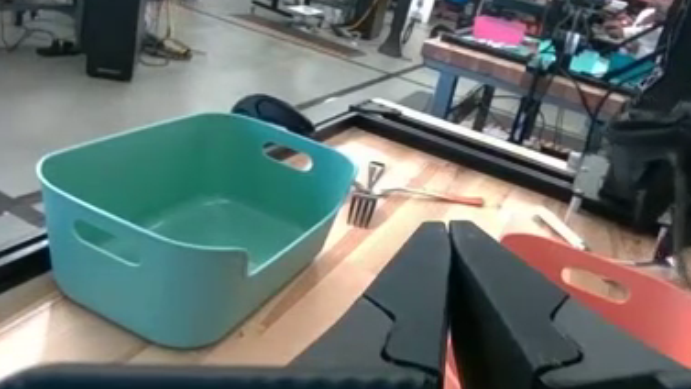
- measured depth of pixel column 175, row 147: 48.0 cm.
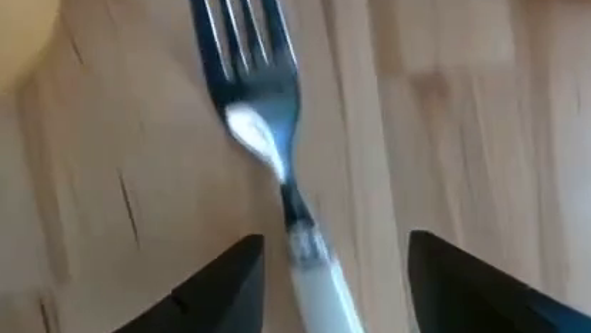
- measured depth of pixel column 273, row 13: 12.6 cm.
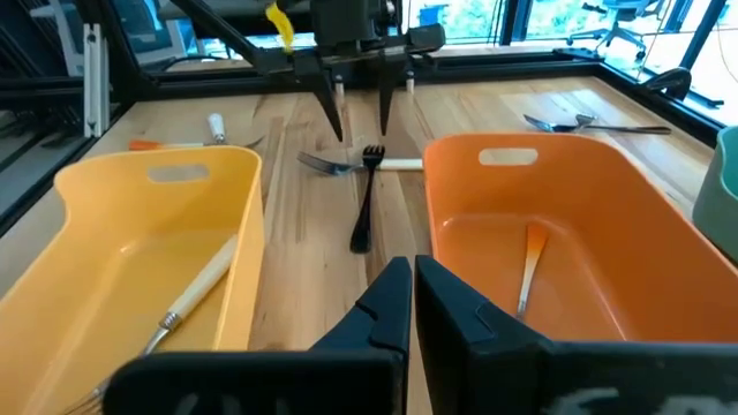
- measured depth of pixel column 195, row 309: 26.1 cm.
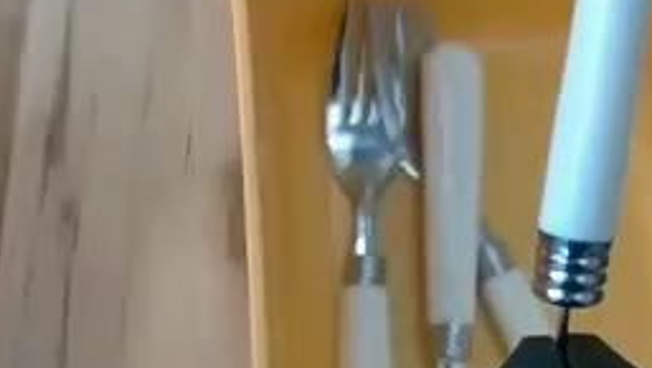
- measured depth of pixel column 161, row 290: 23.2 cm.
